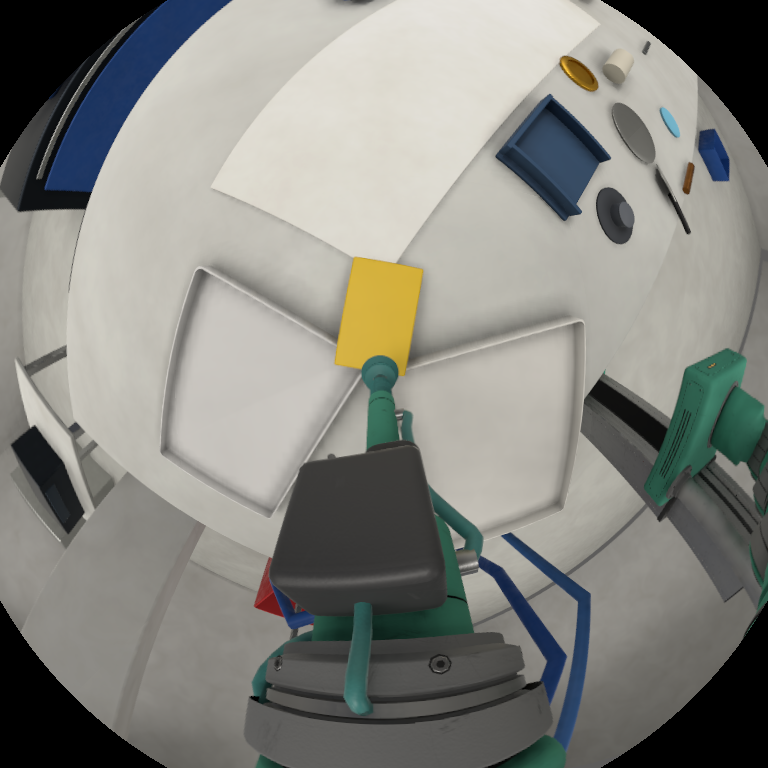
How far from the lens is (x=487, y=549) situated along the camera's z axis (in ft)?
6.219

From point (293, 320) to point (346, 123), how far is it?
282mm

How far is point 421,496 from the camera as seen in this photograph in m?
0.048

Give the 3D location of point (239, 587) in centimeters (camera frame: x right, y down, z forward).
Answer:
(-178.4, 251.2, 225.3)

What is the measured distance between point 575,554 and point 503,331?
12.070ft

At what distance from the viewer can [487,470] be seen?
45.2 cm

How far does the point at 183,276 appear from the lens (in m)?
0.301

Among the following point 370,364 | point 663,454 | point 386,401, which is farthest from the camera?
point 663,454

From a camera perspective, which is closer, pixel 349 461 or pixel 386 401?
pixel 349 461

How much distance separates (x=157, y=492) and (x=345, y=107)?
0.921m

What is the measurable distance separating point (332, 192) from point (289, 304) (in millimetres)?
160

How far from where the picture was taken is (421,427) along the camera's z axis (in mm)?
407

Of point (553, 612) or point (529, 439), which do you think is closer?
point (529, 439)

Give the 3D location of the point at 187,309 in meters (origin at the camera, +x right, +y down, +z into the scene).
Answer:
(-0.289, -0.109, 0.305)

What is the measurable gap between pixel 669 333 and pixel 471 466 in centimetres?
213.5

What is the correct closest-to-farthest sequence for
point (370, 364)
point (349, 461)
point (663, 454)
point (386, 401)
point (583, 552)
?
point (349, 461)
point (386, 401)
point (370, 364)
point (663, 454)
point (583, 552)

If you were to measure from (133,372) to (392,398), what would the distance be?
0.534 meters

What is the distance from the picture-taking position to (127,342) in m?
0.334

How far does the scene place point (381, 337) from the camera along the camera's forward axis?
0.322 meters

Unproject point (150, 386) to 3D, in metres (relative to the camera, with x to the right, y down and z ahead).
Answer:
(-0.449, 0.005, 0.372)

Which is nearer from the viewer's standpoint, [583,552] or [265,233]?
[265,233]

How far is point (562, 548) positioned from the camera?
2.090m

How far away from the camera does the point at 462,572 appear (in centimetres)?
6.4
